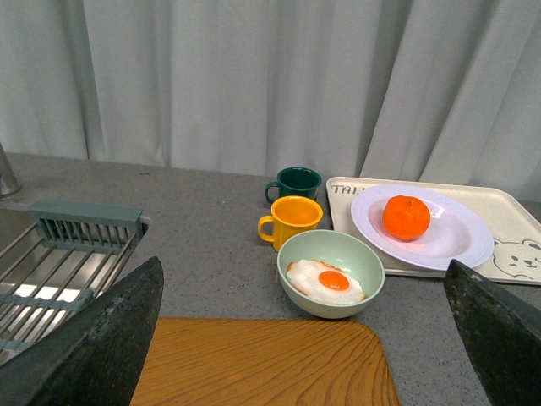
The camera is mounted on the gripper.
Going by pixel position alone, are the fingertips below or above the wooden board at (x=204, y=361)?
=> Above.
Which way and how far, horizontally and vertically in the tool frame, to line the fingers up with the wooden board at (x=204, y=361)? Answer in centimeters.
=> Left by 7.8 cm, then down by 24.6 cm.
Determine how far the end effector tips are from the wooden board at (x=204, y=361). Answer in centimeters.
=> 29.7 cm.
